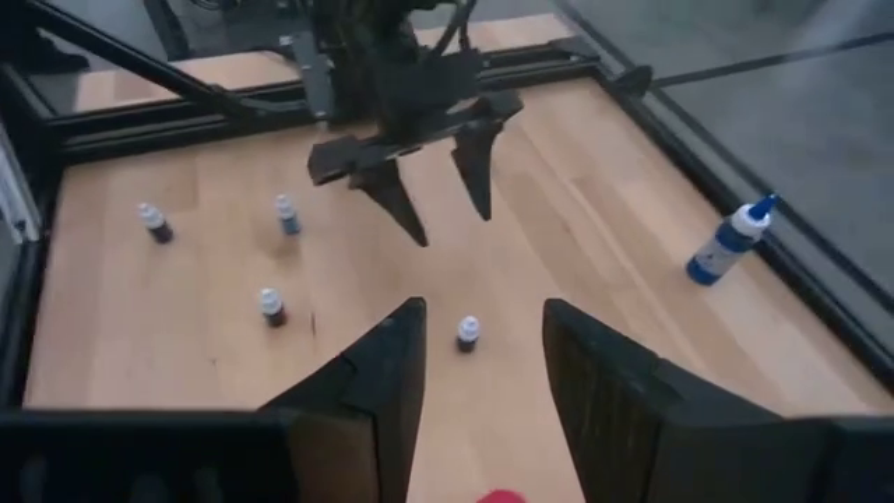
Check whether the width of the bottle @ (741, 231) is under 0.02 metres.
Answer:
No.
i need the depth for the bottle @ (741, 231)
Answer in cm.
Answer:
About 41 centimetres from the camera.
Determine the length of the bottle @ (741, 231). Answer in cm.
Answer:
around 11 centimetres
